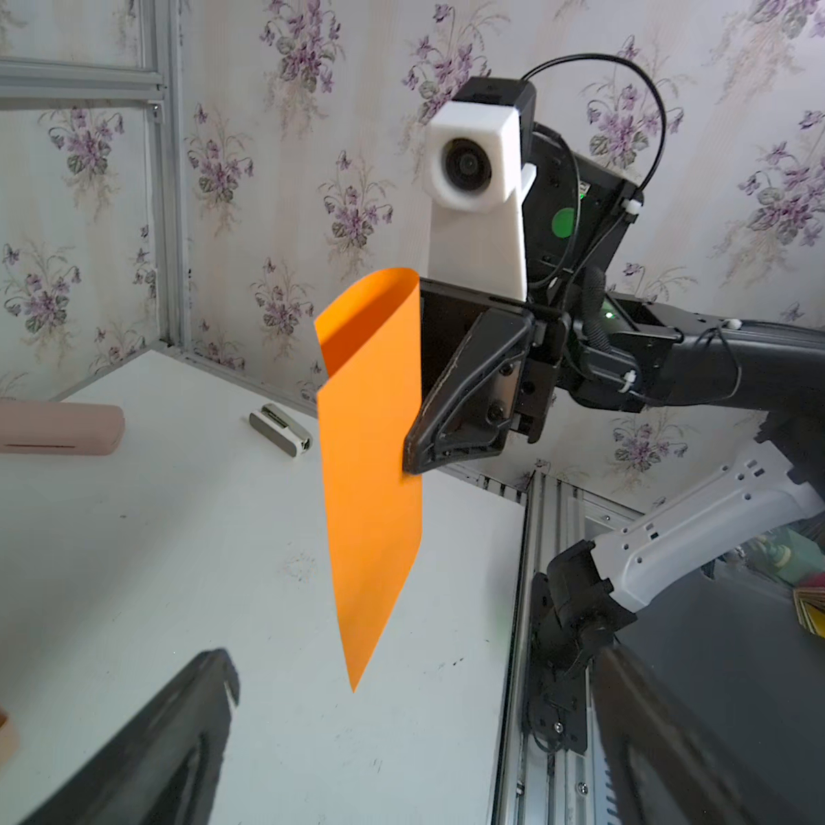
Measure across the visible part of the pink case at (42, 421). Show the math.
Physical size: about 6.9 cm
Edges: (42, 452), (43, 402)
Size in the image = sqrt((43 - 42)^2 + (452 - 402)^2) = 50 px
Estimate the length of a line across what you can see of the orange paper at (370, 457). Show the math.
Physical size: about 12.3 cm
Edges: (366, 276), (376, 644)
Size in the image = sqrt((376 - 366)^2 + (644 - 276)^2) = 368 px
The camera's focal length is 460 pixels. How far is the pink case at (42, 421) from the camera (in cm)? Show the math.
Depth = focal length * physical size / size in the image = 460 * 6.9 / 50 = 63.5 cm
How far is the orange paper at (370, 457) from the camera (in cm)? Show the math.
Depth = focal length * physical size / size in the image = 460 * 12.3 / 368 = 15.4 cm
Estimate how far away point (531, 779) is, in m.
0.459
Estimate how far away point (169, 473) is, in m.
0.629
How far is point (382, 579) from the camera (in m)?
0.168
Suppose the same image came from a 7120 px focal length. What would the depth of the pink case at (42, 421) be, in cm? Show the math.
Depth = focal length * physical size / size in the image = 7120 * 6.9 / 50 = 982.6 cm
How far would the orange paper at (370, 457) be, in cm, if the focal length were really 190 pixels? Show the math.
Depth = focal length * physical size / size in the image = 190 * 12.3 / 368 = 6.4 cm
